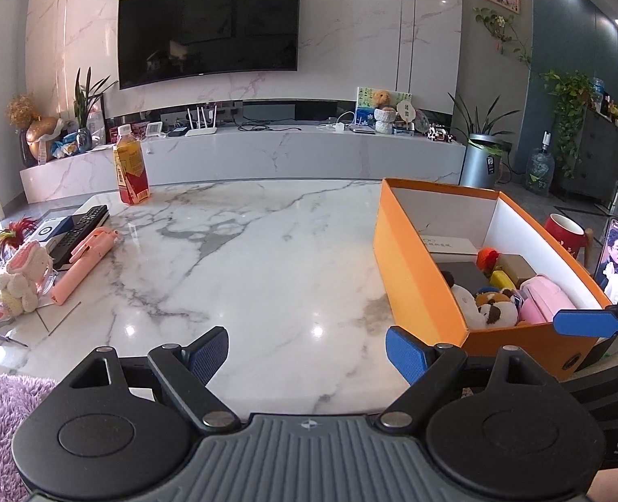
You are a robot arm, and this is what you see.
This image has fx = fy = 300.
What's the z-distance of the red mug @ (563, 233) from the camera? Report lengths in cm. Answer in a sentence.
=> In this image, the depth of the red mug @ (563, 233) is roughly 39.2 centimetres.
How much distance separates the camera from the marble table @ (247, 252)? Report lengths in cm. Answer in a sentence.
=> From the viewpoint of this photo, the marble table @ (247, 252) is 45.6 centimetres away.
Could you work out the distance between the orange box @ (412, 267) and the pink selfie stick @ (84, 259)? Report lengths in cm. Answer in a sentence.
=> The straight-line distance between the orange box @ (412, 267) and the pink selfie stick @ (84, 259) is 46.4 centimetres.
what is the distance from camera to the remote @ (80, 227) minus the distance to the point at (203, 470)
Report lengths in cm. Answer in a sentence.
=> Relative to the point at (203, 470), the remote @ (80, 227) is further back by 41.2 centimetres.
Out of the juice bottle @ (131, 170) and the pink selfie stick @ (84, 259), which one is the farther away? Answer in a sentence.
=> Checking the juice bottle @ (131, 170) against the pink selfie stick @ (84, 259), the farther from the camera turns out to be the juice bottle.
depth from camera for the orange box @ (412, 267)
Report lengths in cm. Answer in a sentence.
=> The orange box @ (412, 267) is at a depth of 28.7 centimetres.
